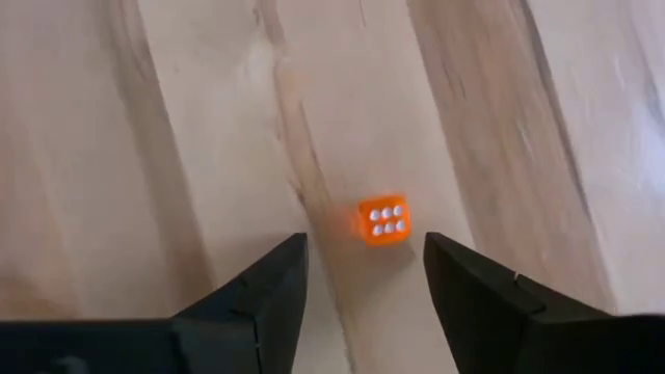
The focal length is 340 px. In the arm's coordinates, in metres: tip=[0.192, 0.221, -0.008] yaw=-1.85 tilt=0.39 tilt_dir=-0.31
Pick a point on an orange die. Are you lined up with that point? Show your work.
Orange die: at (383, 219)
Going straight down, the gripper lands at: (372, 243)
Error right in the image ≈ 0.004 m
Error up in the image ≈ 0.007 m
Image right, in the arm's axes = (cos(yaw), sin(yaw)) = (cos(-1.85), sin(-1.85)) = (-0.276, -0.961)
Image up, in the arm's axes = (-sin(yaw), cos(yaw)) = (0.961, -0.276)
Move = error right × image right + error up × image up = 0.004 × (-0.276, -0.961) + 0.007 × (0.961, -0.276) = (0.006, -0.006) m
Goal = tip + move = (0.192, 0.221) + (0.006, -0.006) = (0.198, 0.215) m
Length of the move = √(0.006² + (-0.006)²) = 0.008 m
Lined up (within 0.02 m)? 0.008 < 0.02, so yes
